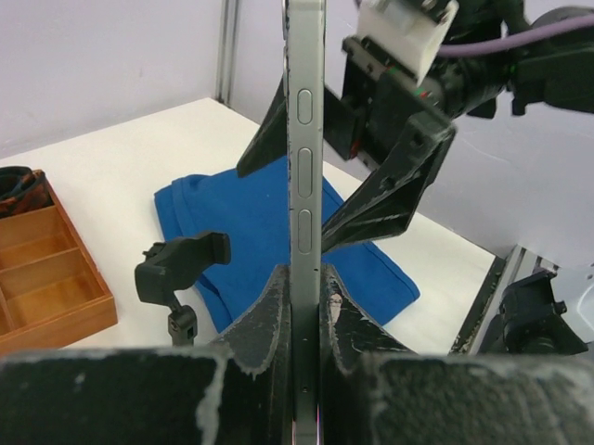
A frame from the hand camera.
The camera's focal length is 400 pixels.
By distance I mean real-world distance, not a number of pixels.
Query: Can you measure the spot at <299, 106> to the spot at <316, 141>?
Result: About 8 millimetres.
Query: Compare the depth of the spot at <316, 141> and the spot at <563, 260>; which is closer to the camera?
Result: The spot at <316, 141>.
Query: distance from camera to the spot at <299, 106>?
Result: About 84 millimetres.
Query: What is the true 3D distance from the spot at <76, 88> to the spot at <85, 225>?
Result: About 277 millimetres.
